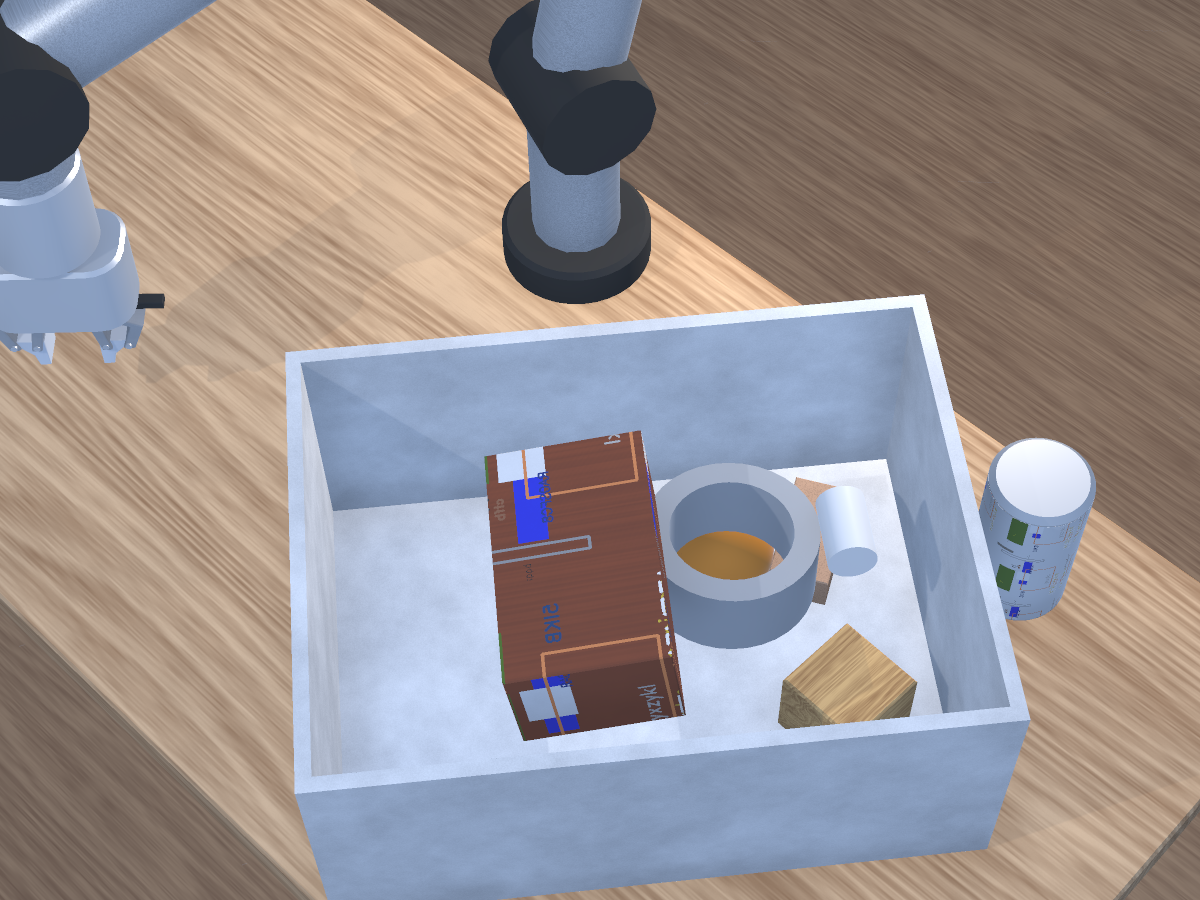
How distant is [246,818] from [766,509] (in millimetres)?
375

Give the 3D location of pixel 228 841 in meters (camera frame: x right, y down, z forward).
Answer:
(-0.353, 0.372, 1.965)

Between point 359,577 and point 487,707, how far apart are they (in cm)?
13.2

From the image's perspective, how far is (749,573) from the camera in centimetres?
132.2

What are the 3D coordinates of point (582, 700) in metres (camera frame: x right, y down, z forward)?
(-0.010, 0.139, 1.146)

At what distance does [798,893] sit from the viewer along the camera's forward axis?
1.251 m

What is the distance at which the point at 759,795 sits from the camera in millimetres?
1169

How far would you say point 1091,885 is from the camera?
4.105 feet

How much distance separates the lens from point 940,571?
50.48 inches

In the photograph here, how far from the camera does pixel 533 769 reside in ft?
3.653

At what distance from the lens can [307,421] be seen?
4.211 feet

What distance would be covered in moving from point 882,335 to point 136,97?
2.201 ft

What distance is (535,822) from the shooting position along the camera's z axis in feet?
3.831

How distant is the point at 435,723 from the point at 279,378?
0.305m

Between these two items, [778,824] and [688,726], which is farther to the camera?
[688,726]

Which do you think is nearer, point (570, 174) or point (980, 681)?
point (980, 681)

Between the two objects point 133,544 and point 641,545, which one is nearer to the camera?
point 641,545
